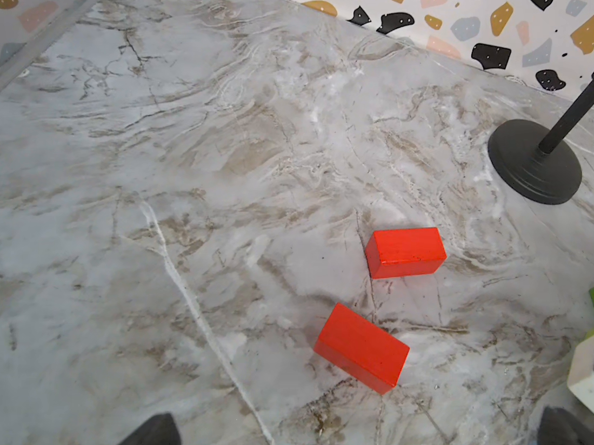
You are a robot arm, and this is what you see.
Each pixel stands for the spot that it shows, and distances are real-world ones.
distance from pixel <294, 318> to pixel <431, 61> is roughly 386 millimeters
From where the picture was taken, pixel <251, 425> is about 246 millimeters away.
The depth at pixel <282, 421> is 249 millimeters.
